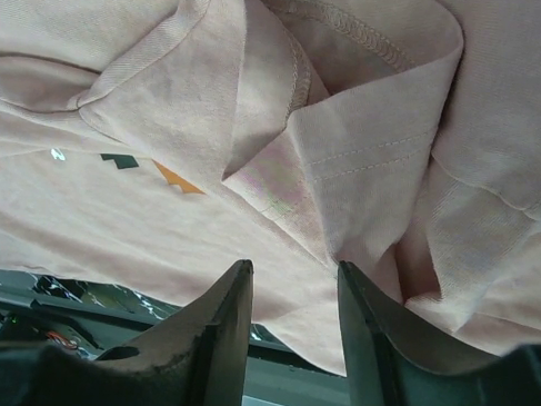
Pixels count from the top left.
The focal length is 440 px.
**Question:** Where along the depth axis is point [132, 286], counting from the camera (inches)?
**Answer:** 14.8 inches

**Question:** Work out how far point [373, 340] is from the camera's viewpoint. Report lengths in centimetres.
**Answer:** 8.1 centimetres

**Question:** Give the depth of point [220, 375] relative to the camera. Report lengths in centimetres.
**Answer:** 9.0 centimetres

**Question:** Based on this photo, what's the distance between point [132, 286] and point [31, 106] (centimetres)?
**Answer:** 20.2 centimetres

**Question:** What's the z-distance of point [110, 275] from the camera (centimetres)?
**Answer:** 38.5 centimetres

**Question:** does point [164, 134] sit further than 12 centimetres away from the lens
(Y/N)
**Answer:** Y

